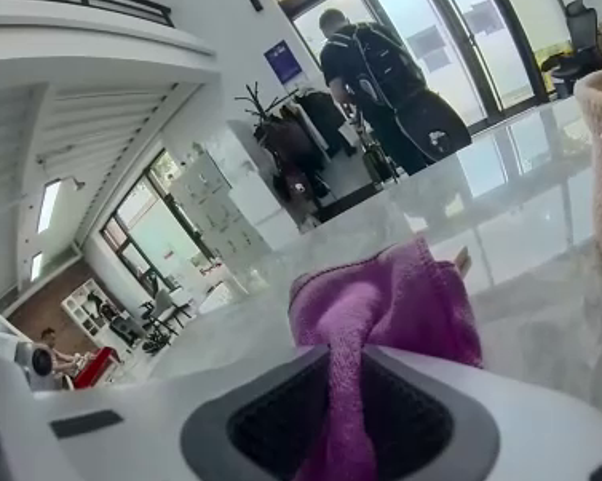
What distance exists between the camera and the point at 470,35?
1.943 m

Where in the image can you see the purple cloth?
(379, 298)

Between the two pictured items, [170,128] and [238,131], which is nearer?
[238,131]

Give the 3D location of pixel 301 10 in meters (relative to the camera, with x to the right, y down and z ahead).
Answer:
(-0.127, -2.899, 2.346)

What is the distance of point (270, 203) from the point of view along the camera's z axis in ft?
9.386

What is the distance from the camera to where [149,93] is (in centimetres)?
264.0

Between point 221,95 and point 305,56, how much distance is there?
3.951 ft

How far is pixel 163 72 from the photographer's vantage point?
206.9cm

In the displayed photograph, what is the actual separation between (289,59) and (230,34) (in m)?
0.889

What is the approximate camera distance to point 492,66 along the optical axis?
203.8cm

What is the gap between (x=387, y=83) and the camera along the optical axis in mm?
1061

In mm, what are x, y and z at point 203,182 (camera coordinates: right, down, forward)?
(-1263, -721, 3019)

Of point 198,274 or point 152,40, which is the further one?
point 198,274

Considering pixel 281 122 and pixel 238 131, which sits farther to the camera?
pixel 238 131

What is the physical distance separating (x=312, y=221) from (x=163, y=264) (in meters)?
3.838

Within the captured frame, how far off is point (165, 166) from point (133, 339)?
408.7 cm

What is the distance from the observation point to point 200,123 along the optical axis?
3.102 meters

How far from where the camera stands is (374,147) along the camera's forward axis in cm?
247.8
